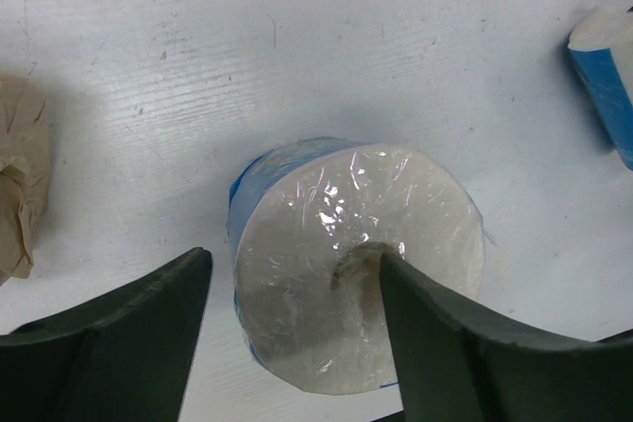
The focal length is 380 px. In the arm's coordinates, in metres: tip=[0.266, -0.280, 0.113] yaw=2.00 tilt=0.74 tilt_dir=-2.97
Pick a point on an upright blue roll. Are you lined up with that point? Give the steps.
Upright blue roll: pixel (349, 211)
Spot straight below the gripper: (293, 258)
Error right in the picture ~ 0.021 m
Error up in the picture ~ 0.019 m
Picture right, in the arm's axes = (cos(yaw), sin(yaw)) = (cos(2.00), sin(2.00)) = (-0.416, 0.909)
Picture up, in the arm's axes = (-sin(yaw), cos(yaw)) = (-0.909, -0.416)
Move = error right * picture right + error up * picture up = 0.021 * (-0.416, 0.909) + 0.019 * (-0.909, -0.416) = (-0.026, 0.011) m
Goal = tip + move = (0.266, -0.280) + (-0.026, 0.011) = (0.240, -0.269) m
Length of the move = sqrt((-0.026)**2 + 0.011**2) = 0.028 m
Lined up (within 0.02 m)? 0.028 >= 0.02, so no
